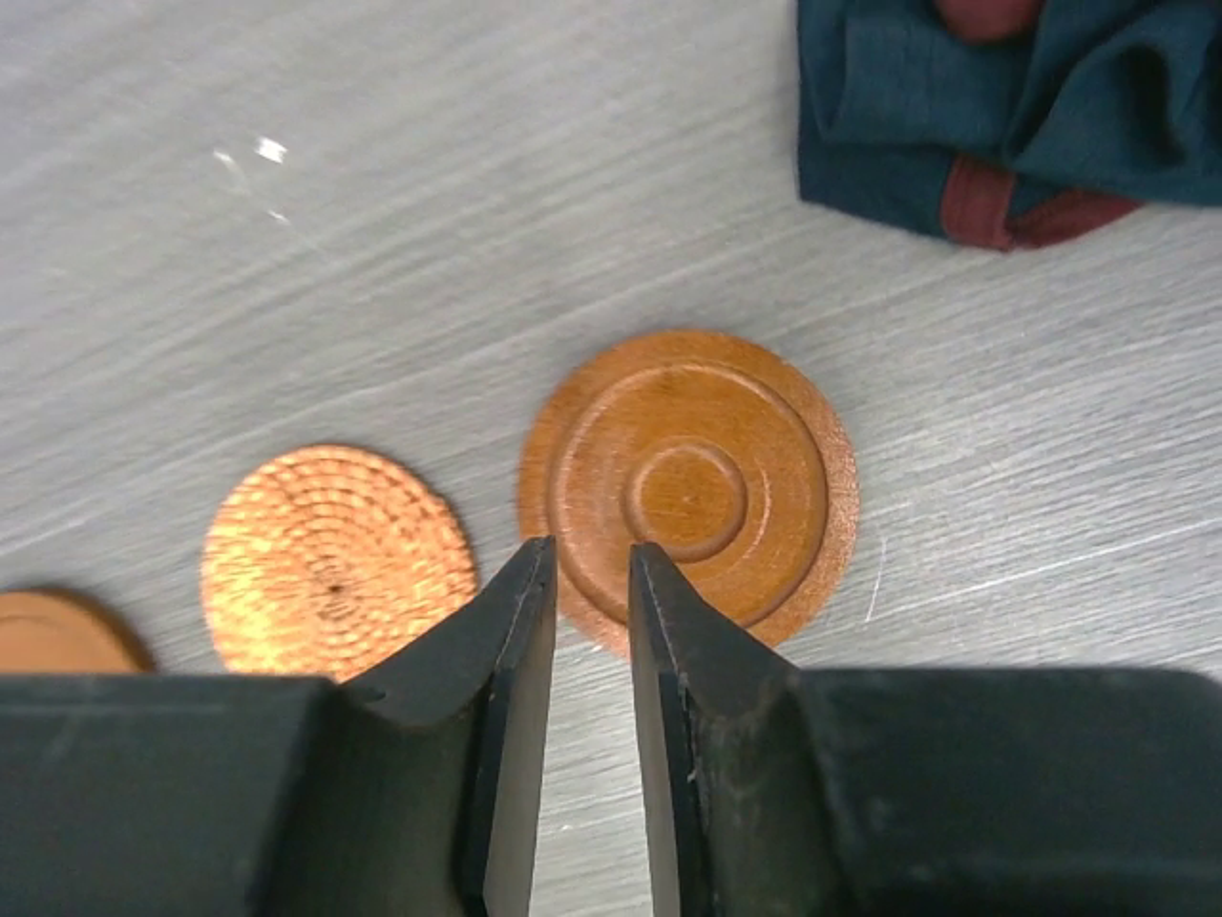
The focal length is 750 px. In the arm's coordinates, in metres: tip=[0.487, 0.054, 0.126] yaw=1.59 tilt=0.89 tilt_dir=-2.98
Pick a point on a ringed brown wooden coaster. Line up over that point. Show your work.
Ringed brown wooden coaster: at (58, 631)
Spot straight below the gripper: (646, 523)
Error right in the picture ≈ -0.227 m
Error up in the picture ≈ -0.044 m
Picture right, in the arm's axes = (cos(yaw), sin(yaw)) = (cos(1.59), sin(1.59)) = (-0.019, 1.000)
Picture up, in the arm's axes = (-sin(yaw), cos(yaw)) = (-1.000, -0.019)
Move = error right × picture right + error up × picture up = -0.227 × (-0.019, 1.000) + (-0.044) × (-1.000, -0.019) = (0.048, -0.226) m
New position = tip + move = (0.487, 0.054) + (0.048, -0.226) = (0.535, -0.172) m
Distance to move = √(0.048² + (-0.226)²) = 0.231 m
Lined up before moving (within 0.02 m)? 0.231 ≥ 0.02, so no
